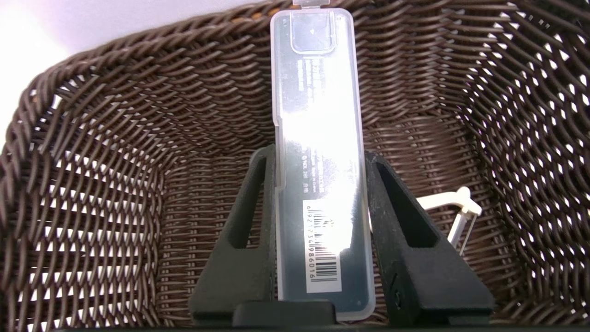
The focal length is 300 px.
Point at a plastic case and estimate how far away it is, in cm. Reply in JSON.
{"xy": [324, 258], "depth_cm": 14.8}
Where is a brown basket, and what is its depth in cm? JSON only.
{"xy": [142, 123], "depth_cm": 21.5}
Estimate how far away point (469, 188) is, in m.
0.192
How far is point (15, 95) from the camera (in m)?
0.220
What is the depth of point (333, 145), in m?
0.158
